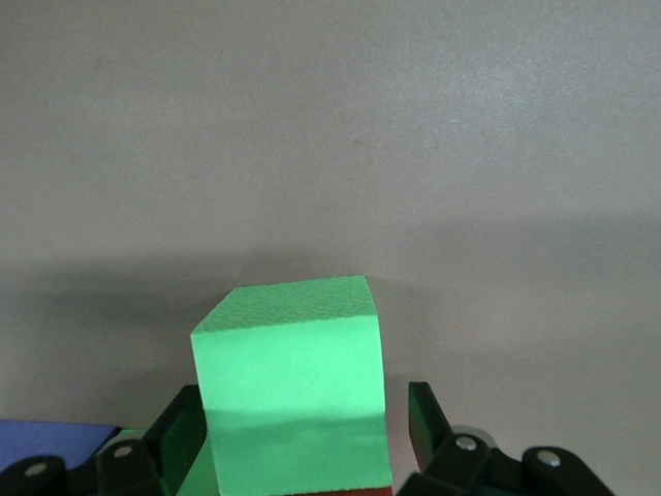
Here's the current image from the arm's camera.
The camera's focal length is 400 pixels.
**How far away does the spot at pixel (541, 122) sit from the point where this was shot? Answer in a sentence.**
The depth of the spot at pixel (541, 122) is 17.5 centimetres.

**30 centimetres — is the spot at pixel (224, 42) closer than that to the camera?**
Yes

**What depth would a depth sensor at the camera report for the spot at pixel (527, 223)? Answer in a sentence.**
The z-distance from the camera to the spot at pixel (527, 223) is 18.1 centimetres.

